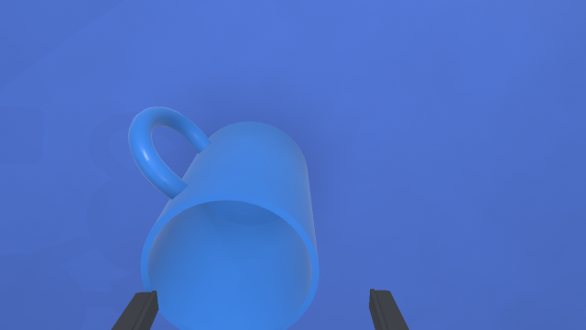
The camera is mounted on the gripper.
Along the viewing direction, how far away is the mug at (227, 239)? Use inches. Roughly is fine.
10in

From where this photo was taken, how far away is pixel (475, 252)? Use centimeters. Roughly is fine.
30cm

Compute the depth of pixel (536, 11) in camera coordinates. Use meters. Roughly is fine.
0.25m

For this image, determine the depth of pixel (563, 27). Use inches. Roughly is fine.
10in

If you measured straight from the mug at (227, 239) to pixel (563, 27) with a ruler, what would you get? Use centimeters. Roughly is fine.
24cm

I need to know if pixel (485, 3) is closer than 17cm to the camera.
no

